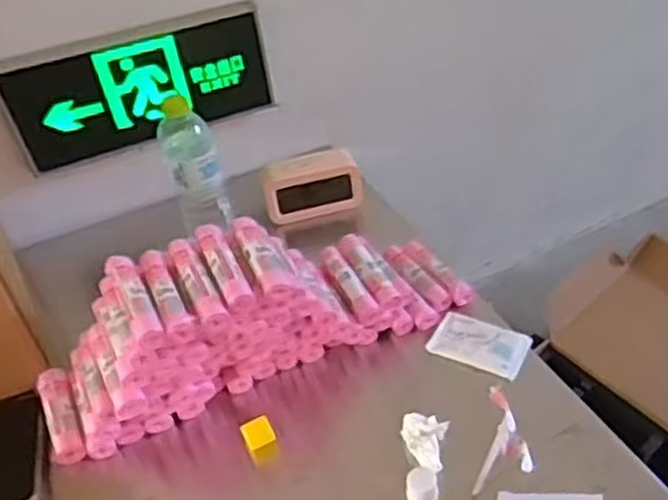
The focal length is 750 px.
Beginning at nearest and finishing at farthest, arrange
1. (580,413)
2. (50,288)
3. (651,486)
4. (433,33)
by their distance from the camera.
(651,486) < (580,413) < (50,288) < (433,33)

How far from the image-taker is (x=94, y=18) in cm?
104.9

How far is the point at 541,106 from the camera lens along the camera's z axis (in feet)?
6.35

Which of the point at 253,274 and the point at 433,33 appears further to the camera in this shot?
the point at 433,33

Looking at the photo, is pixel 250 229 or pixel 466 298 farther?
pixel 466 298

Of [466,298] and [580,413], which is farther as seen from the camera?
[466,298]

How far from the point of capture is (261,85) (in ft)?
3.92

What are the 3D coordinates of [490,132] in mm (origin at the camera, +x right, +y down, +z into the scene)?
(390, -281, 1830)

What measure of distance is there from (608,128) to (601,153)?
2.78 inches

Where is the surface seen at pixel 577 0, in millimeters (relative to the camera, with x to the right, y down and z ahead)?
(645, -646, 1963)

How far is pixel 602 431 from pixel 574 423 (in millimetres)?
35

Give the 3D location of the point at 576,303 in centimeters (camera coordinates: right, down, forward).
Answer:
(53.0, 11.6, 155.7)

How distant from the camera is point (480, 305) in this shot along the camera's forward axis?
3.323 ft

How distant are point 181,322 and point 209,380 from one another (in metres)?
0.12

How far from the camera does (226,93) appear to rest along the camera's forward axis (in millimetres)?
1181

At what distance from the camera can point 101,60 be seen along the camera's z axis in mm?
1073

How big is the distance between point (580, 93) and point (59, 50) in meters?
1.36

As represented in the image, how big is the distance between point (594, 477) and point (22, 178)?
2.745 feet

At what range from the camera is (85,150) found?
44.59 inches

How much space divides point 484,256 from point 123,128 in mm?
1025

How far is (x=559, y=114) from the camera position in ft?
6.41

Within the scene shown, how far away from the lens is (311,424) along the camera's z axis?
3.319 feet

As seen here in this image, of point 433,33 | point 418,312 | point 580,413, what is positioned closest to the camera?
point 580,413
